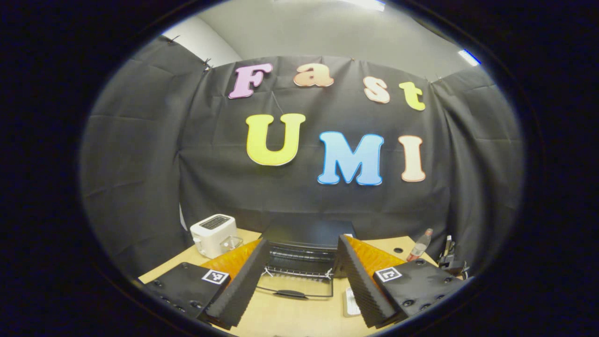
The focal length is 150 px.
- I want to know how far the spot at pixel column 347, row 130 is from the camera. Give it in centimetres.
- 76.3 centimetres
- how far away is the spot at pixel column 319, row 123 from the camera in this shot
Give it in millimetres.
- 774 millimetres
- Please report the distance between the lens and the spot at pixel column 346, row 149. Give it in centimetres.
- 75.9 centimetres
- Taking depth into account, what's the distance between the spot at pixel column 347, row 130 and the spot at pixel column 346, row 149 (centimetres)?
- 12.1 centimetres
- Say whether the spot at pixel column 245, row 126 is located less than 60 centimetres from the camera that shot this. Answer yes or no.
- no
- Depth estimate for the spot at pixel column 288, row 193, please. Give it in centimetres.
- 78.8 centimetres
